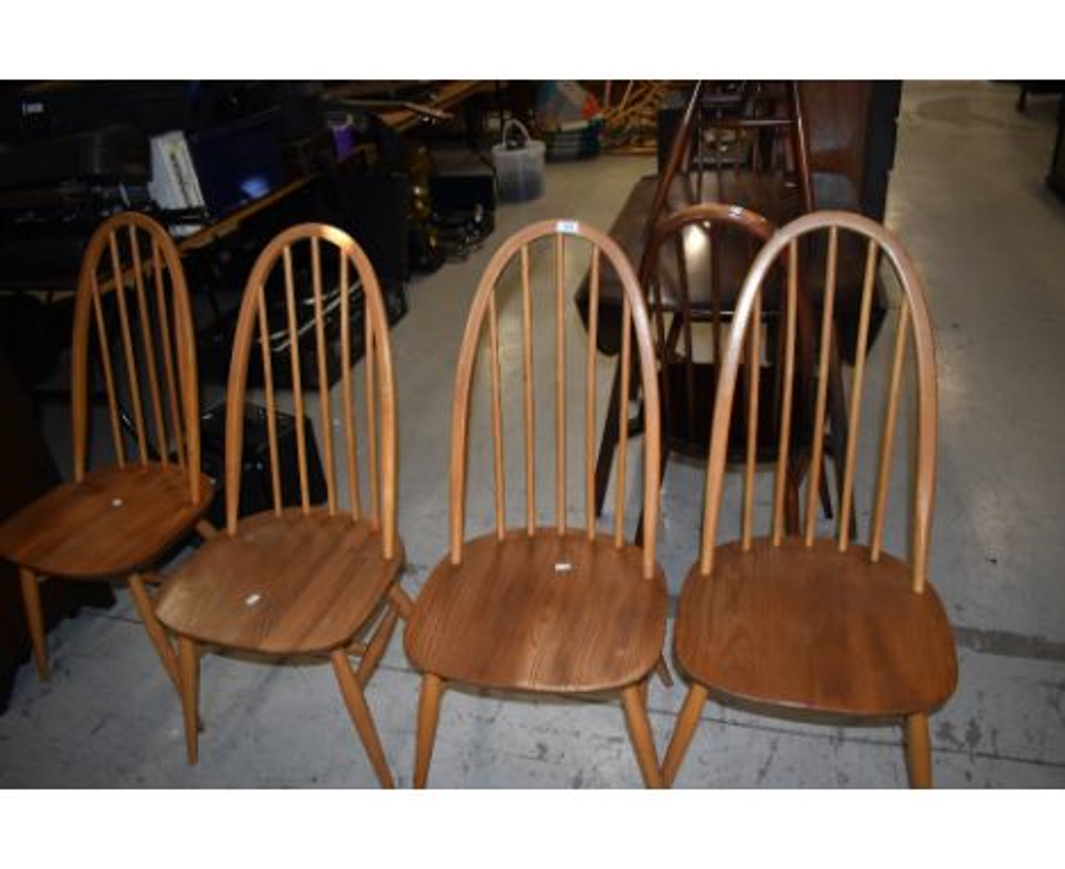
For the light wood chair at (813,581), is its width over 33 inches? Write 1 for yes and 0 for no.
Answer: 0
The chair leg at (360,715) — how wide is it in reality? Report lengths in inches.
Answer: Around 1.3 inches, I'd say.
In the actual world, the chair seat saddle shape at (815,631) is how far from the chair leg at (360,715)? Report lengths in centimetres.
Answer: approx 77.1 centimetres
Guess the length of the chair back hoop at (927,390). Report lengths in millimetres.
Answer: About 527 millimetres.
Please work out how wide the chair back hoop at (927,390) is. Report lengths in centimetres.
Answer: The chair back hoop at (927,390): about 33.5 centimetres.
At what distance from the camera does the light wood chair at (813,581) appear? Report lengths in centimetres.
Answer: The depth is 180.7 centimetres.
